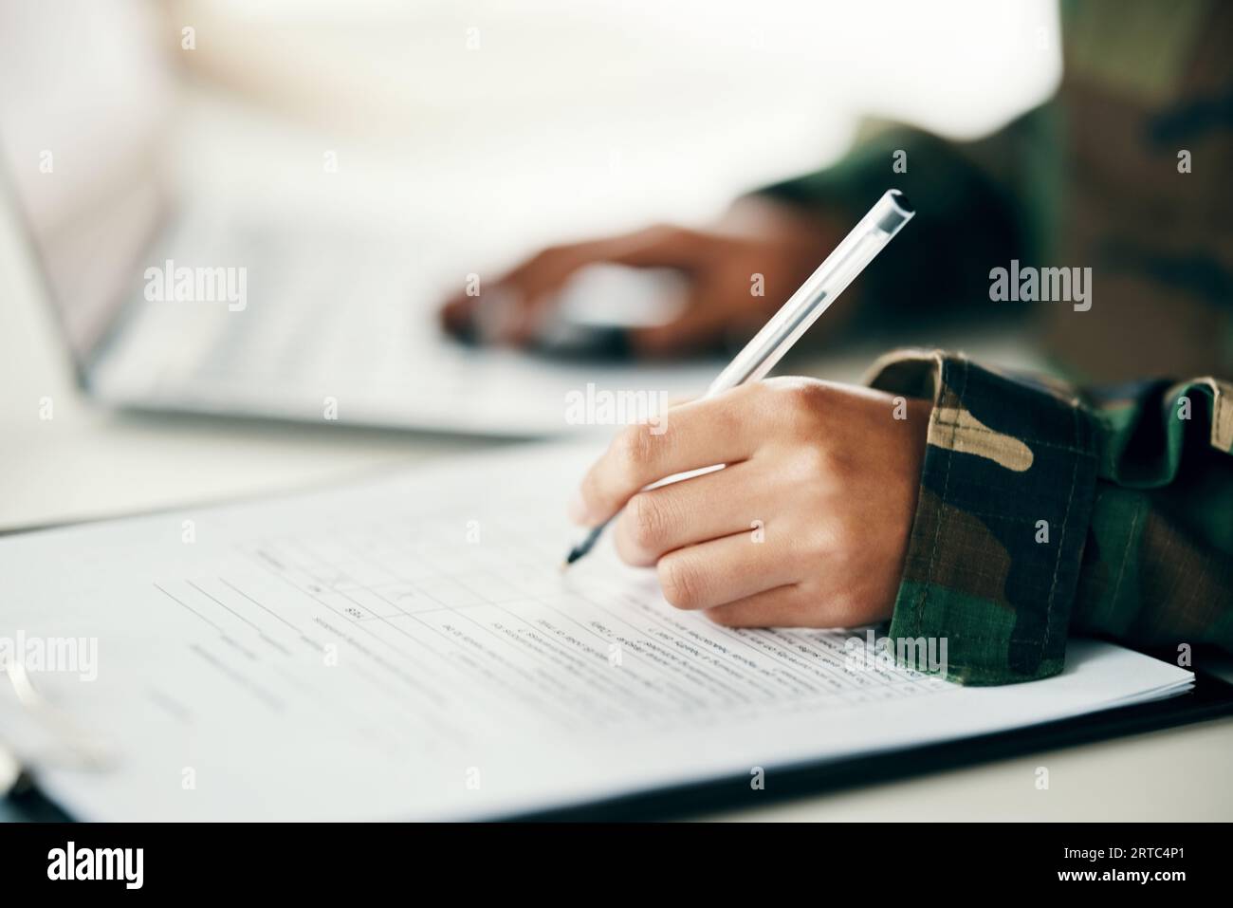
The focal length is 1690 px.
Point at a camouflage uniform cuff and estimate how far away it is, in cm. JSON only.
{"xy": [993, 518], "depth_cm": 48.0}
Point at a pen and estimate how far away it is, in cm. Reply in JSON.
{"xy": [798, 315], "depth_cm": 48.4}
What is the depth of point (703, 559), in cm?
48.7
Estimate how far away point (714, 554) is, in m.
0.49
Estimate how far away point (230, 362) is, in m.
0.66
